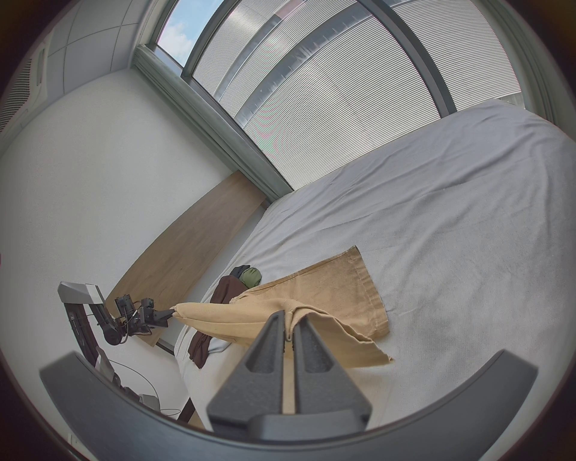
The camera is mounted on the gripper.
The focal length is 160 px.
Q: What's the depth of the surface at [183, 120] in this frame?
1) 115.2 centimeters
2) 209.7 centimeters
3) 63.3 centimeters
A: 1)
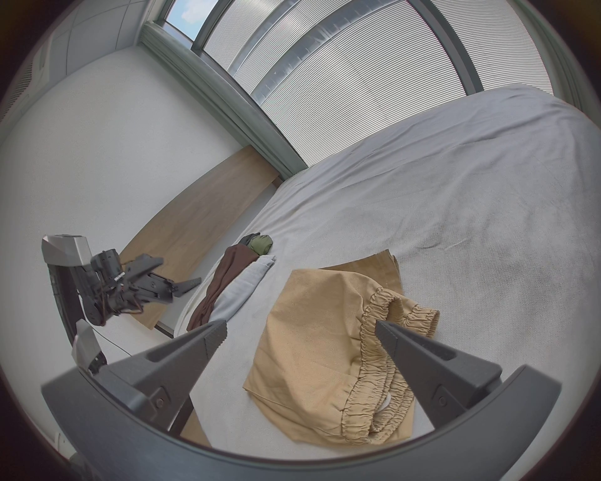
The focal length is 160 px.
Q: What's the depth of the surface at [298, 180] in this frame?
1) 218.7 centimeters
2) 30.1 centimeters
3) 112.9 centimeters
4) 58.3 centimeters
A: 3)
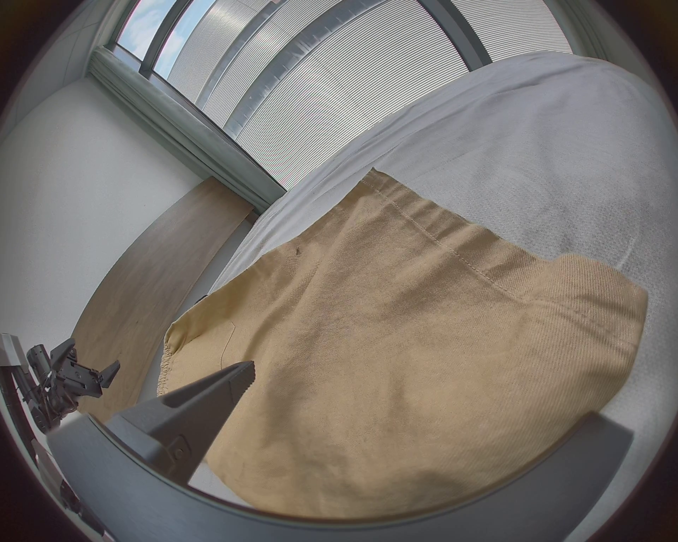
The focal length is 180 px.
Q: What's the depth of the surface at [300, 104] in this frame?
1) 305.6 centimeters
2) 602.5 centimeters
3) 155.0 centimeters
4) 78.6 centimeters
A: 4)
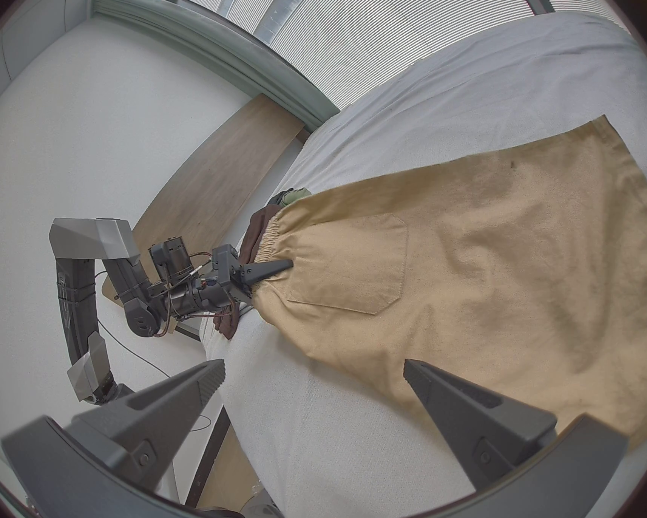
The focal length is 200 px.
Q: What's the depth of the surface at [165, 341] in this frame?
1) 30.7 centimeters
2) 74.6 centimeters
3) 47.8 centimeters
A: 2)
